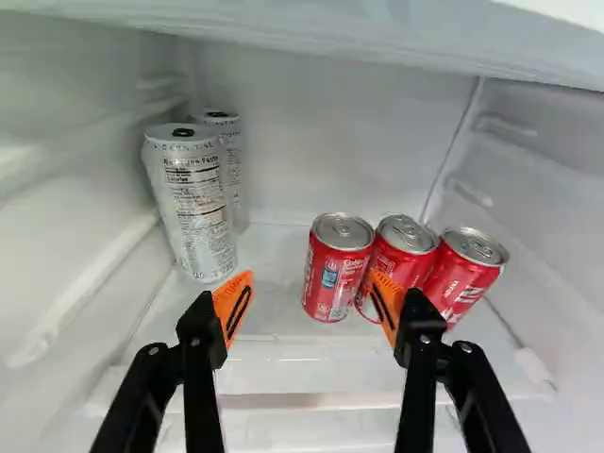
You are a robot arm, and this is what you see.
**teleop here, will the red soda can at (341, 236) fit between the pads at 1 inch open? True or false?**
false

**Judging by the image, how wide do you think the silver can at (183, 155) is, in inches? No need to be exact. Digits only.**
2

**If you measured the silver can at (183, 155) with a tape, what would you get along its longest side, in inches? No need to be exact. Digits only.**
6

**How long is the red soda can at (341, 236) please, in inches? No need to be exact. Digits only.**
4

